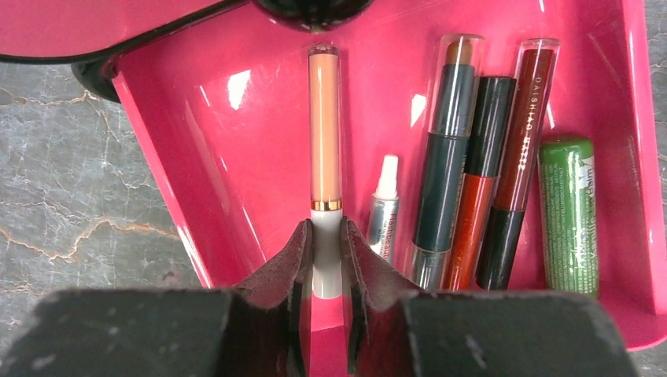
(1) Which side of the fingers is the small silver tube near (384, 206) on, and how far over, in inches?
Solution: 0.9 right
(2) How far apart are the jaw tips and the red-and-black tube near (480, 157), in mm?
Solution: 69
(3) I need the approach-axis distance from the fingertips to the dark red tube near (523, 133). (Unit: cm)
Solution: 1.8
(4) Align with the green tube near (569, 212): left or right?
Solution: right
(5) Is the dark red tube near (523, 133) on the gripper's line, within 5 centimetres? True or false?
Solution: false
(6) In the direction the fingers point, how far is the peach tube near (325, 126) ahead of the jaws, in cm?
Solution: 2.5
